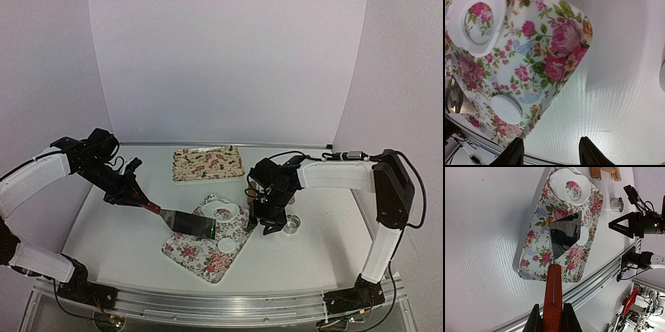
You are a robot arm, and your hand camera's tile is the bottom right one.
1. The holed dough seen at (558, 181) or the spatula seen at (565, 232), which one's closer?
The nearer one is the spatula.
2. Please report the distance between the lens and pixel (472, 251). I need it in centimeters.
19.8 centimeters, roughly.
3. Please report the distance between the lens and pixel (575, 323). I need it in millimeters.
Looks like 67 millimeters.
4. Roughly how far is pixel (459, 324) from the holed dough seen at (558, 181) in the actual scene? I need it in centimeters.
That's roughly 39.8 centimeters.
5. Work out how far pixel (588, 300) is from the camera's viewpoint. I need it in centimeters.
About 44.4 centimeters.
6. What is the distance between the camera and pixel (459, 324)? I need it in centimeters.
19.3 centimeters, roughly.
